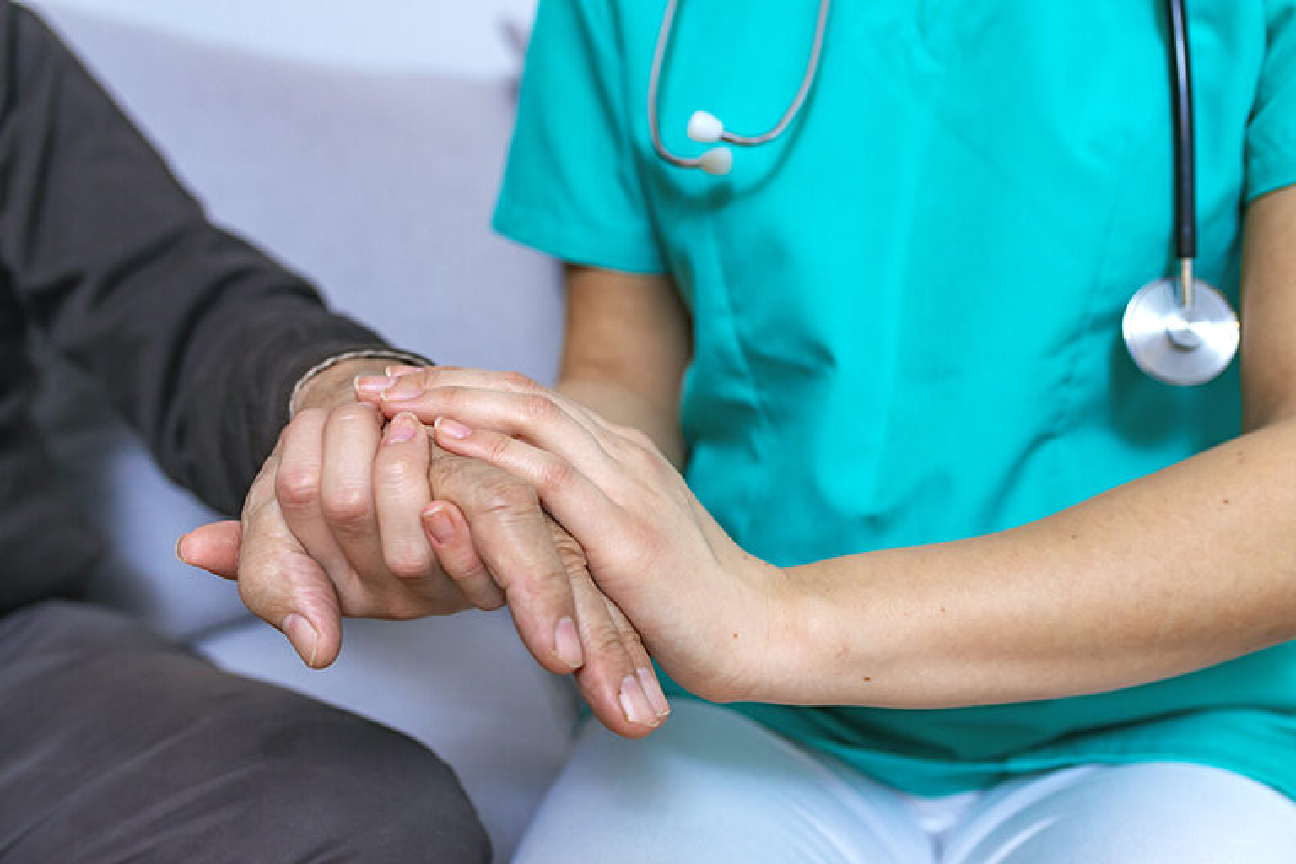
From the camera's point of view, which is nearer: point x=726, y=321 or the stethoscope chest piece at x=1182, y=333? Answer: stethoscope chest piece at x=1182, y=333
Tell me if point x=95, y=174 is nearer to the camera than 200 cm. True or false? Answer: True.
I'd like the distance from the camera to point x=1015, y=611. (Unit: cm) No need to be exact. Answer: 67
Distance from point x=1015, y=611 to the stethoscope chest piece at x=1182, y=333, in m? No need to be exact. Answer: 0.13
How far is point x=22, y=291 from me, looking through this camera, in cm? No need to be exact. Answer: 94
